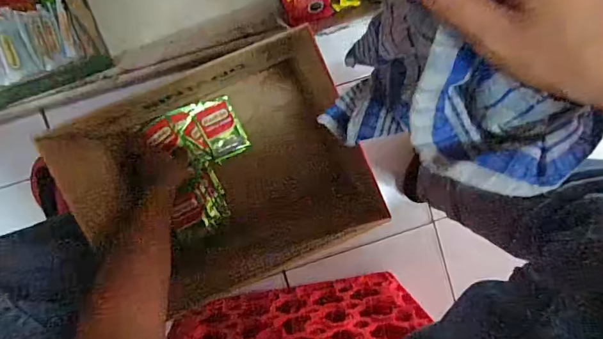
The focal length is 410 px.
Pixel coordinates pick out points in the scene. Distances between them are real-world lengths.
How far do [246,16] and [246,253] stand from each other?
0.41 meters

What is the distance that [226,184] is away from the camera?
0.73m

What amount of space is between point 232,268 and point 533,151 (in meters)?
0.59

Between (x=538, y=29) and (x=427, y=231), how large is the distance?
0.64 meters

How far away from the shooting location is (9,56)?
0.54 m

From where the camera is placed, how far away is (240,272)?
73.9cm

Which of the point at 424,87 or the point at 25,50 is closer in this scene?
the point at 424,87

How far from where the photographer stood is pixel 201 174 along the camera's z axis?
0.71 metres

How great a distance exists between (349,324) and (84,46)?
0.53 m

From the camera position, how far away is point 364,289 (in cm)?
71.0

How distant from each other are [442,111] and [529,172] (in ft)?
0.20

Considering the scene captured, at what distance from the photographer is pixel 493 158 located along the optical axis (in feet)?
0.81

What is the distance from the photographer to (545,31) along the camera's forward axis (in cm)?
18.5

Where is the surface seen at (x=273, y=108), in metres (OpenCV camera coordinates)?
(-0.050, -0.109, 0.729)

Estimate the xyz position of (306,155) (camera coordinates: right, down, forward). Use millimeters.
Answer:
(9, -27, 760)

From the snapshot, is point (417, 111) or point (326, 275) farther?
point (326, 275)

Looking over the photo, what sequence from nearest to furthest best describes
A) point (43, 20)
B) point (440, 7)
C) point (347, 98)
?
point (440, 7) < point (347, 98) < point (43, 20)

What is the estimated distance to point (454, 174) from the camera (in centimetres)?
25.0

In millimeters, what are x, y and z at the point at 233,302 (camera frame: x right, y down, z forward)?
(-117, 232, 711)

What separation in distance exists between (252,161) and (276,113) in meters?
0.10

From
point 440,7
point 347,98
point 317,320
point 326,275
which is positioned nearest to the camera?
point 440,7

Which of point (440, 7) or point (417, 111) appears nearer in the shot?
point (440, 7)

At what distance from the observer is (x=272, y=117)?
0.73 meters
